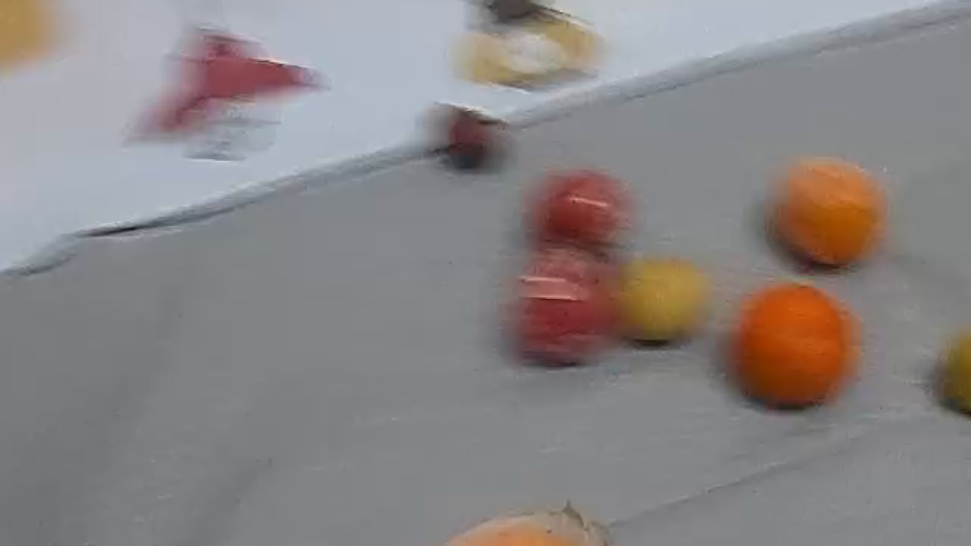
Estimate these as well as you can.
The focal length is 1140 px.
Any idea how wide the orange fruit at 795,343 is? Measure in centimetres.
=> 3.8 cm.
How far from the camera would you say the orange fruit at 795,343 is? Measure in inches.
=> 12.7 in.
